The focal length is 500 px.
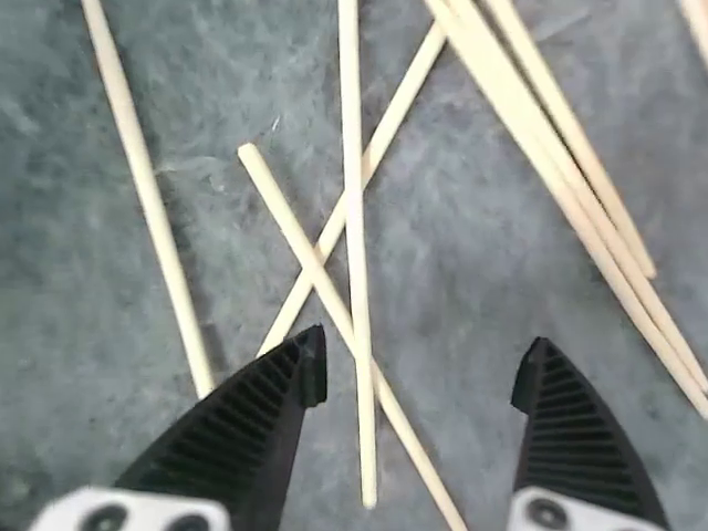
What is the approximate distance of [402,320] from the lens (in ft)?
0.61

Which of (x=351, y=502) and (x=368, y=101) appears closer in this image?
(x=368, y=101)

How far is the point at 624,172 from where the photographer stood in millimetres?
177

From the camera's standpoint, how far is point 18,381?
181 millimetres

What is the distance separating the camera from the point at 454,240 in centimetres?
17.9

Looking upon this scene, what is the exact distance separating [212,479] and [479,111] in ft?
0.45

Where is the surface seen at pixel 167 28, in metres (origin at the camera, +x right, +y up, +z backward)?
(-0.055, 0.070, -0.152)

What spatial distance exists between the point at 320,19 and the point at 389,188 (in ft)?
0.19

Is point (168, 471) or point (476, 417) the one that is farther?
point (476, 417)

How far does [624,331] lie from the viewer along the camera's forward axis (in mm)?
195

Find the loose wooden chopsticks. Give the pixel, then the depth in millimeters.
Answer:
(356, 220), 167 millimeters

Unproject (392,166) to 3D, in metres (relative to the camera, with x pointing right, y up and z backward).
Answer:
(0.015, 0.032, -0.170)

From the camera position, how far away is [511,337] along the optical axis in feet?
0.63

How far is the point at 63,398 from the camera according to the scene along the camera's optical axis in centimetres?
18.4

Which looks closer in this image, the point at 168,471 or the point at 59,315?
the point at 168,471

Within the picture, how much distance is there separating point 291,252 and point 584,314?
0.372ft

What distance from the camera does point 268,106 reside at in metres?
0.16

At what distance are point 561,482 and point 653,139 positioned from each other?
0.14 metres
